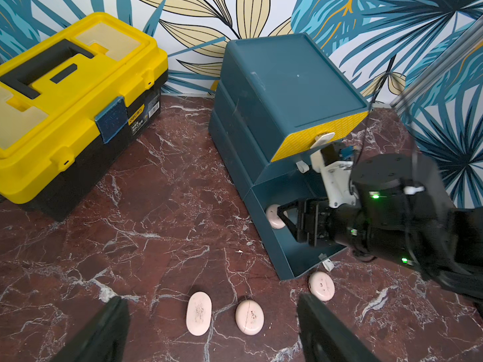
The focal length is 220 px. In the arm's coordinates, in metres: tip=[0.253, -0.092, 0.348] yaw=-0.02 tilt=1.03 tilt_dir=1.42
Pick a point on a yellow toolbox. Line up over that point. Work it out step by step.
Yellow toolbox: at (16, 127)
Where the gripper would land: (169, 317)
Gap right in the picture ≈ -0.228 m
Gap up in the picture ≈ 0.200 m
Picture right, in the arm's axes = (cos(yaw), sin(yaw)) = (cos(-0.02), sin(-0.02)) = (1.000, -0.020)
Picture up, in the arm's axes = (-sin(yaw), cos(yaw)) = (0.020, 1.000)
Move = gap right × picture right + gap up × picture up = -0.228 × (1.000, -0.020) + 0.200 × (0.020, 1.000) = (-0.224, 0.205) m
New position = tip + move = (0.253, -0.092) + (-0.224, 0.205) = (0.029, 0.113) m
Distance to move = √((-0.224)² + 0.205²) = 0.304 m
Already lined up (within 0.02 m)? 0.304 ≥ 0.02, so no
